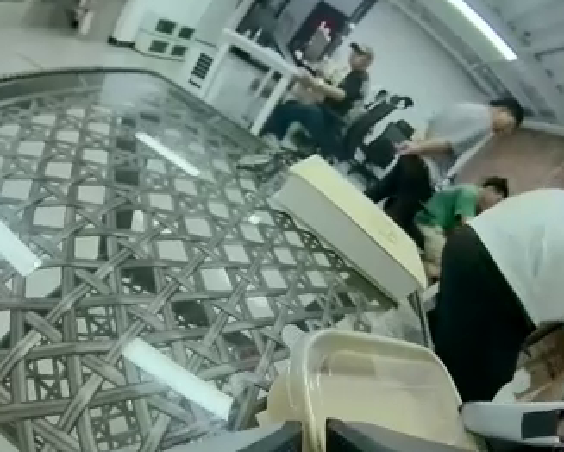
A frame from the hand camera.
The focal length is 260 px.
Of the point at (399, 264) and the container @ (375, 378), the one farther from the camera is the point at (399, 264).
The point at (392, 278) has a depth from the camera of 0.298 m.
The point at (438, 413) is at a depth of 0.151 m.
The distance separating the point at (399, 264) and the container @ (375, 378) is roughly 0.175 m.
